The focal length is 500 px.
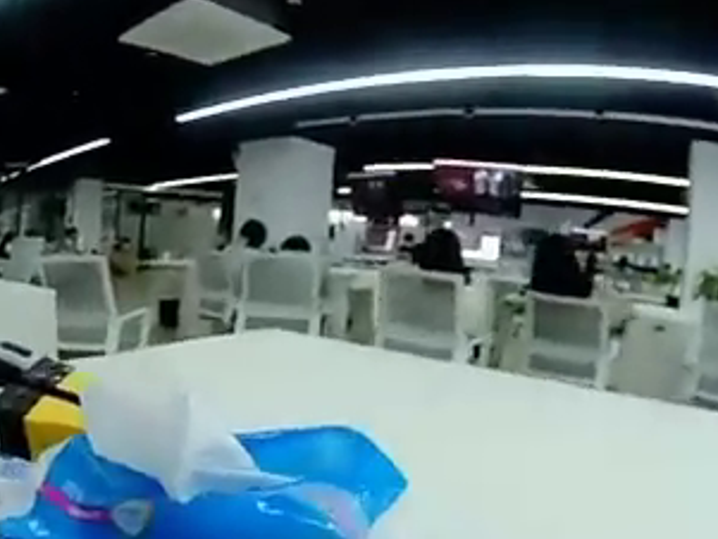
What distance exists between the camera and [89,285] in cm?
229.5

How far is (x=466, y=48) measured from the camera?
3682 mm

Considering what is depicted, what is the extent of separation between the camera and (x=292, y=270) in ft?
10.380

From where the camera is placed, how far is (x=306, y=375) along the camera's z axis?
88.6 centimetres

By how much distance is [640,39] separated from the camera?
2944mm

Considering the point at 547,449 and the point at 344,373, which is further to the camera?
the point at 344,373

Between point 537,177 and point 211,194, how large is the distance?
3.313 m

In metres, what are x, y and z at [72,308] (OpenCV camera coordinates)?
(-1.466, 0.159, 2.301)

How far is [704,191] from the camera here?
4124 millimetres

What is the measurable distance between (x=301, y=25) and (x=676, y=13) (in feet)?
8.656

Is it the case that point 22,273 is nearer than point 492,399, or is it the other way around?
point 492,399

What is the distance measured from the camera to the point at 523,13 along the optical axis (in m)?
3.017

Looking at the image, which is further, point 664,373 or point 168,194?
point 168,194

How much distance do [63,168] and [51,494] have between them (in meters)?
5.800

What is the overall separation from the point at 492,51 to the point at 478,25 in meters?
0.400

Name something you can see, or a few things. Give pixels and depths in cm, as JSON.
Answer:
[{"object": "blue tissue pack", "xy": [192, 530], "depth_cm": 14.0}]

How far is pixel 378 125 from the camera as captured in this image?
519.7cm

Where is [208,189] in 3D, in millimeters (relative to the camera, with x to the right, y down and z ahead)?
(-1527, -854, 5024)
